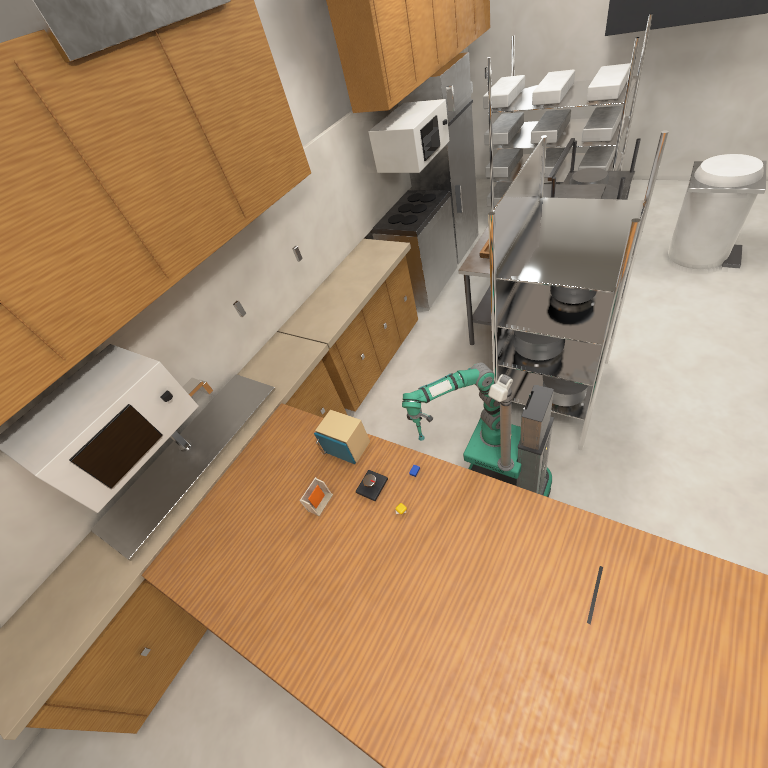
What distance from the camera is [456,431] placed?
3.494 m

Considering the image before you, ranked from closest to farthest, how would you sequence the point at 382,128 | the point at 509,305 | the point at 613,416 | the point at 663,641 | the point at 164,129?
the point at 663,641 → the point at 164,129 → the point at 509,305 → the point at 613,416 → the point at 382,128

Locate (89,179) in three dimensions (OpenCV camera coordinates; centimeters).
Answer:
(-122.0, -84.7, 170.9)

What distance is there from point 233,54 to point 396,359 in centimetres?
271.0

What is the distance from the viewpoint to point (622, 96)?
3.959 m

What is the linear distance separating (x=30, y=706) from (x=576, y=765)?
2322 millimetres

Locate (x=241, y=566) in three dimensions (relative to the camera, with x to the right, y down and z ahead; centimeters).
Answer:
(-73.4, 94.1, 212.6)

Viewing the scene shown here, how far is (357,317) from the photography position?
11.486 feet

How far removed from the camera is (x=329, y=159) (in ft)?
11.198

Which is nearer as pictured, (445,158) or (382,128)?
(382,128)

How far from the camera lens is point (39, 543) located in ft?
7.309

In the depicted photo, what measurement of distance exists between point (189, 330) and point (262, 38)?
1698mm

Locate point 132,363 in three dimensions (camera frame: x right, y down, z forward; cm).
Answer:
(-122.5, -10.0, 200.9)

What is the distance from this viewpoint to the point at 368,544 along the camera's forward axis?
205.8 centimetres

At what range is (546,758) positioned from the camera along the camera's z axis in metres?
1.426

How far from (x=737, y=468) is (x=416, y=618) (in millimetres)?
2522

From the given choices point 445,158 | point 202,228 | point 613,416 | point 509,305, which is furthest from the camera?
point 445,158

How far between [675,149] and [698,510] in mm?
4652

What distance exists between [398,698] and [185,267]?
2215mm

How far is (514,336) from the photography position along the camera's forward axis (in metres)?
2.881

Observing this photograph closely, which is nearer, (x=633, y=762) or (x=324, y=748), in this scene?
(x=633, y=762)

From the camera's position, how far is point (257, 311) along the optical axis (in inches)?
123.75

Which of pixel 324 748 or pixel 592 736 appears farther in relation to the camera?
pixel 324 748
